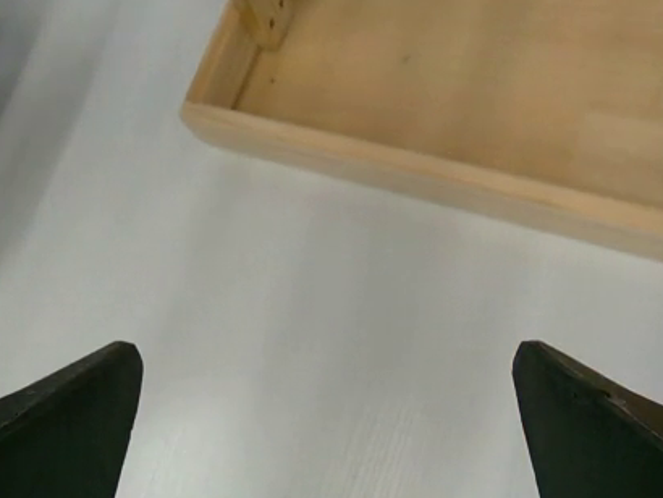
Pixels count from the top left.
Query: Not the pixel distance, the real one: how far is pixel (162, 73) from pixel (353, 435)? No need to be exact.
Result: Around 37 centimetres.
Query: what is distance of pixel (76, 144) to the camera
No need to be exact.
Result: Around 60 centimetres.
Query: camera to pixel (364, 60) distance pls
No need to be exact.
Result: Around 53 centimetres.
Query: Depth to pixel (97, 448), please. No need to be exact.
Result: Around 12 centimetres.
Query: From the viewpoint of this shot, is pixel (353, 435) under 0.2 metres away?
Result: Nope.
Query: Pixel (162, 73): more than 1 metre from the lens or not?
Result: Nope.
